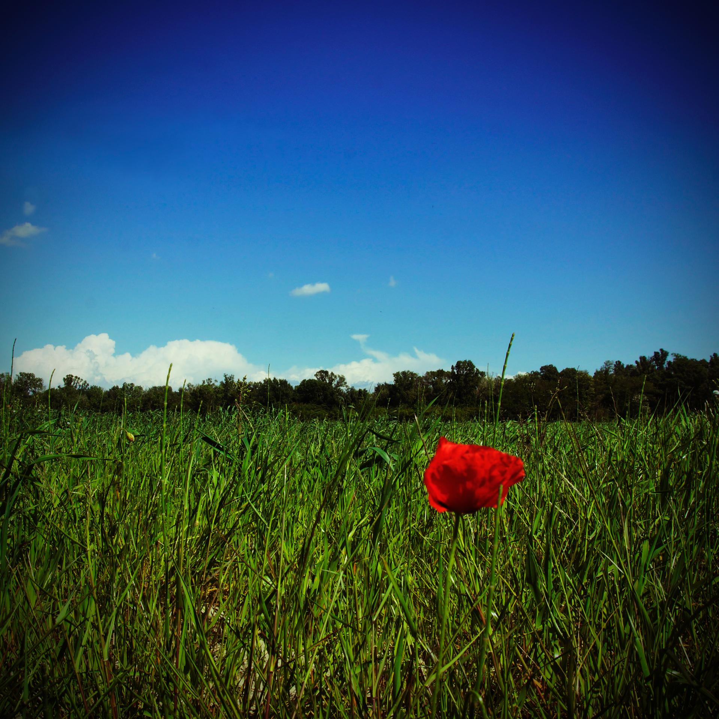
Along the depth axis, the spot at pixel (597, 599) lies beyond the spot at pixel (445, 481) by 142mm.
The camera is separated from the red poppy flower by 336mm.
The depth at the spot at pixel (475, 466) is 338mm.
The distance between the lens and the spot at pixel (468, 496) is 340mm.
